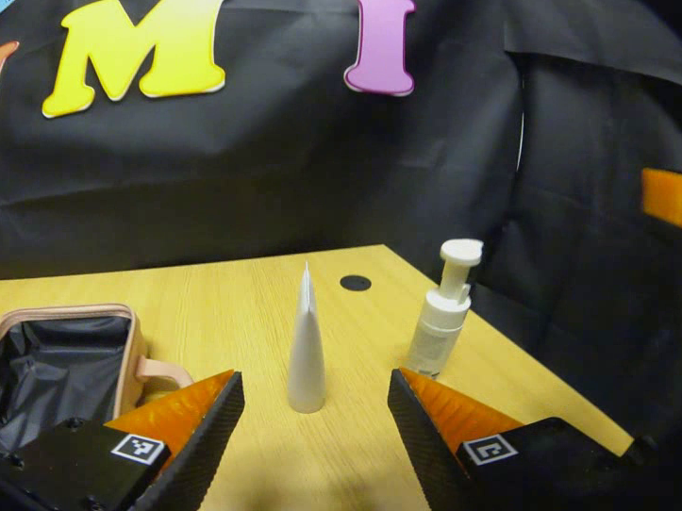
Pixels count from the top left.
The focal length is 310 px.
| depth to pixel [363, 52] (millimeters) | 432 |
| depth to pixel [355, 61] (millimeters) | 437 |
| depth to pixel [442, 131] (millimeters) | 568 |
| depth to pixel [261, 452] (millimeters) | 199 |
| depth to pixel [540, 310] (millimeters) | 635 |
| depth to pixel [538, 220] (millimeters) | 617 |
